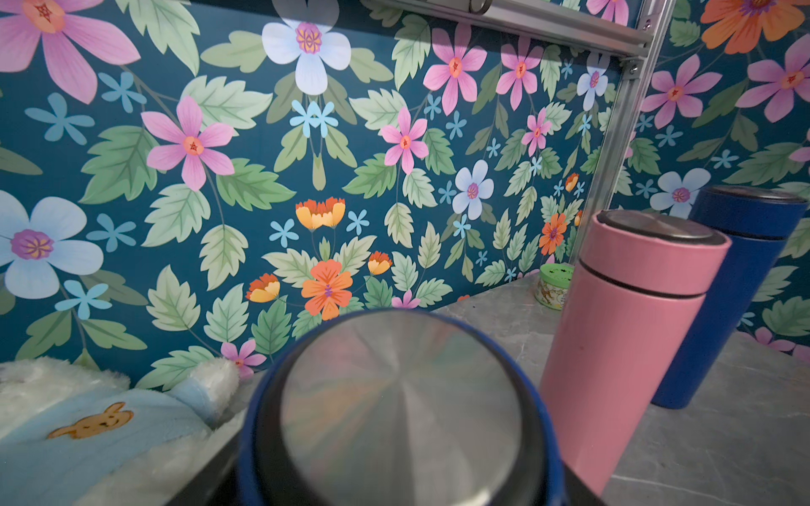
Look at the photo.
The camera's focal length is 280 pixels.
Prompt: From the fingertips, how would one move along the gripper's axes to arrive at the white plush toy?
Response: Left by 18.2 cm / down by 9.1 cm / forward by 4.5 cm

